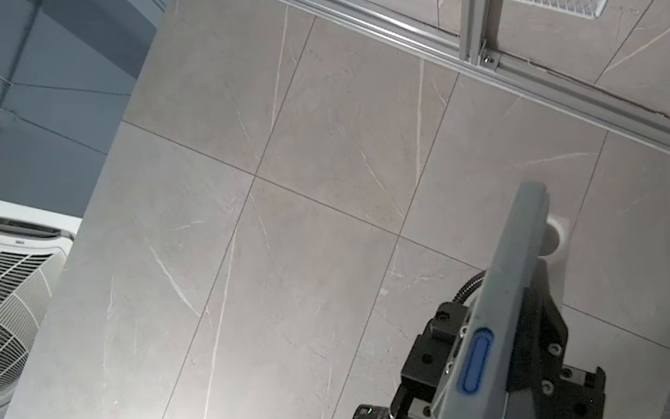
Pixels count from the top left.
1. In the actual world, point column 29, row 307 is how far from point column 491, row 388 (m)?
2.644 m
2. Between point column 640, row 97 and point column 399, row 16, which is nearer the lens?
Point column 640, row 97
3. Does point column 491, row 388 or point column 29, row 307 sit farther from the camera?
Point column 29, row 307
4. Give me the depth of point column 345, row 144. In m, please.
0.792 m
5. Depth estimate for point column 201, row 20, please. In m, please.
0.887 m
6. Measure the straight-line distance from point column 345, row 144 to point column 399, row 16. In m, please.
0.204 m
